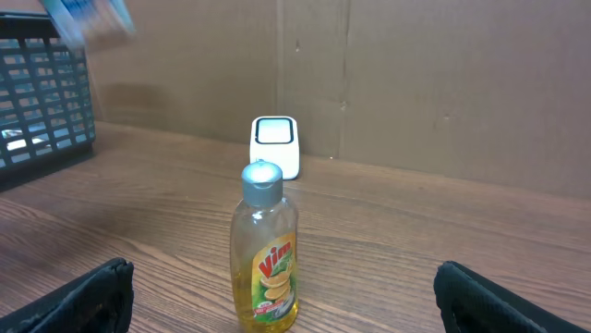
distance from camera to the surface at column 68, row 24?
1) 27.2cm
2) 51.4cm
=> 1
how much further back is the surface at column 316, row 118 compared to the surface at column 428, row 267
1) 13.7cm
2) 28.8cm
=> 2
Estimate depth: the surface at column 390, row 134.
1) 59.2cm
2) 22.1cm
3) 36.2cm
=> 1
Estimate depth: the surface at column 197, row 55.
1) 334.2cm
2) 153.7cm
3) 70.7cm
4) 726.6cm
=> 3
